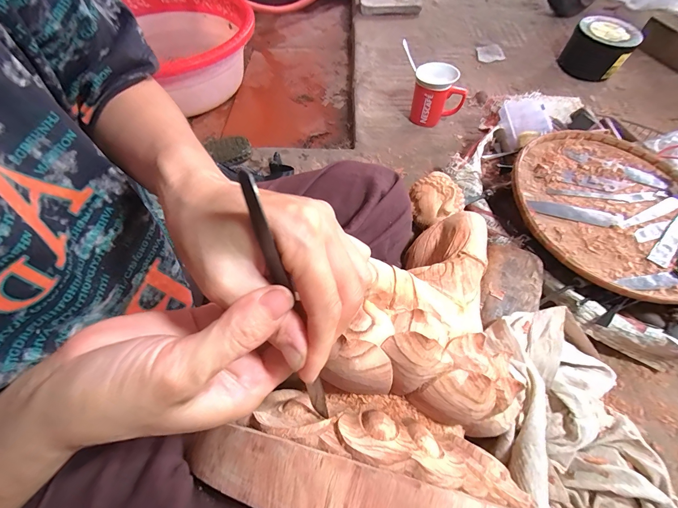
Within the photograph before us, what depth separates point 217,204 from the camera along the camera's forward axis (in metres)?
0.139

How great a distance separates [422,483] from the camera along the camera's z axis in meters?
0.151

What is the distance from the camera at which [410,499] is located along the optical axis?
146 mm

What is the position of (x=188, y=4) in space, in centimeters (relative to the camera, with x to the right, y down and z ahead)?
(-44.8, -74.2, 91.3)

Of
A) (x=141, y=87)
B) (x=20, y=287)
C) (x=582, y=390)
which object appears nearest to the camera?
(x=20, y=287)

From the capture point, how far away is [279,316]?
13.4cm

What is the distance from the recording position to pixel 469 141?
685mm

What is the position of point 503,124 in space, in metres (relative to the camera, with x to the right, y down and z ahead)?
(0.326, -0.256, 0.610)

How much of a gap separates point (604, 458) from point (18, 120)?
20.48 inches

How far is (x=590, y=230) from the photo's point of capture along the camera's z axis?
42.8 cm

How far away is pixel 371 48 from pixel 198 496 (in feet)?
3.467

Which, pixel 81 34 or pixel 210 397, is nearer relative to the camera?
pixel 210 397

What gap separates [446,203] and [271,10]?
1.175 m

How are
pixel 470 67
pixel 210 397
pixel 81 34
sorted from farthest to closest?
pixel 470 67
pixel 81 34
pixel 210 397

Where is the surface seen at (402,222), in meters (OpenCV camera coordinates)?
(0.074, -0.037, 0.357)

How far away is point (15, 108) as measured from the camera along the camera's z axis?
0.161 metres

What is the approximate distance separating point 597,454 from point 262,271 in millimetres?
378

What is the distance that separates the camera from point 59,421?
0.118 metres

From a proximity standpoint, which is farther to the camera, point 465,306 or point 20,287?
point 465,306

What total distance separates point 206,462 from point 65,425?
8.9 cm

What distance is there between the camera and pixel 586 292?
0.407 m

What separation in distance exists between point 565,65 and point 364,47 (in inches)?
21.96

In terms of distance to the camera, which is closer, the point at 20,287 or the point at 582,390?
the point at 20,287
